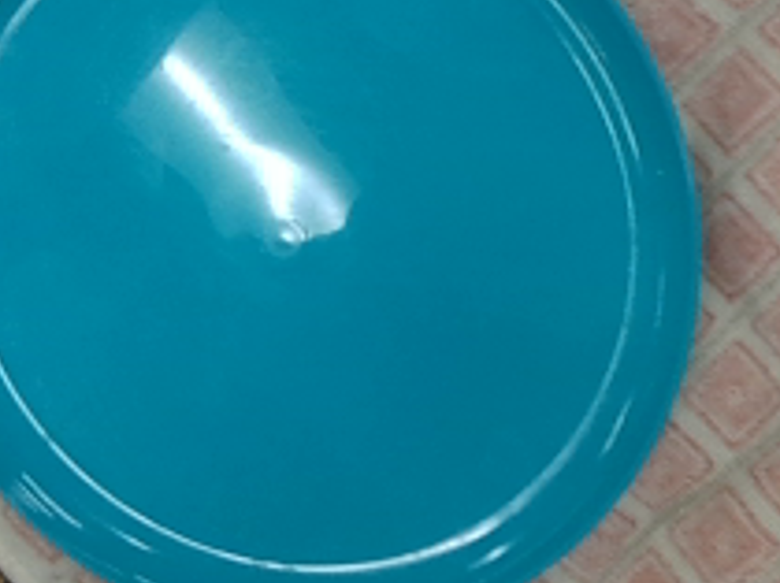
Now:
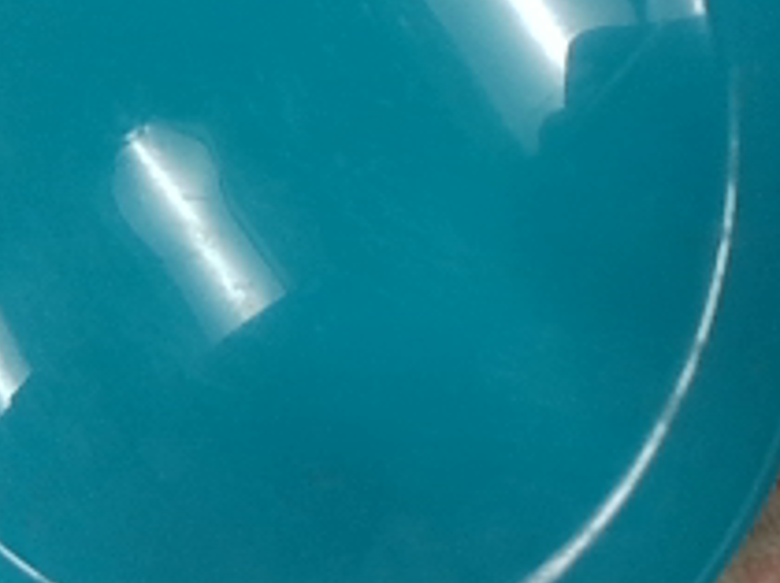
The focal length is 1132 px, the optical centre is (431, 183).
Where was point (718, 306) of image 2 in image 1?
[645, 264]
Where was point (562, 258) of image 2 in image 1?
[562, 262]
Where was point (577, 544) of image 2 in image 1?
[598, 406]
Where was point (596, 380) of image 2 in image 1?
[591, 319]
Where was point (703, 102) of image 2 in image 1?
[618, 171]
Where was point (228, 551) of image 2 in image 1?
[390, 489]
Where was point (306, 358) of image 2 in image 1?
[424, 357]
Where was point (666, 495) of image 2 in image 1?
[640, 363]
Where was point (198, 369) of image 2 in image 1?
[354, 385]
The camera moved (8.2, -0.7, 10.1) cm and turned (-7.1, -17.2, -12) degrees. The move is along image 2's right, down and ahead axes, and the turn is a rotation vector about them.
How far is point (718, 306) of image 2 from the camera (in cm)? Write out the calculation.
In image 1: (645, 264)
Lens distortion: small
Without the rotation = (645, 264) rotated by (7.1, 17.2, 12) degrees = (1017, 210)
Shift in x = 1017 − 718 = 299 px
Pixels from centre = 1017 − 431 = 586 px
Depth = (focal length × move right − pixels from centre × move ahead) / shift = (1132 × 8.2 − 586 × 10.1) / 299 = (9282.4 − 5918.6) / 299 = 3363.8 / 299 = 11.3 cm
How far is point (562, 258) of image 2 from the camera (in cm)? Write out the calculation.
In image 1: (562, 262)
Lens distortion: small
Without the rotation = (562, 262) rotated by (7.1, 17.2, 12) degrees = (921, 188)
Shift in x = 921 − 562 = 359 px
Pixels from centre = 921 − 431 = 490 px
Depth = (focal length × move right − pixels from centre × move ahead) / shift = (1132 × 8.2 − 490 × 10.1) / 359 = (9282.4 − 4949) / 359 = 4333.4 / 359 = 12.1 cm
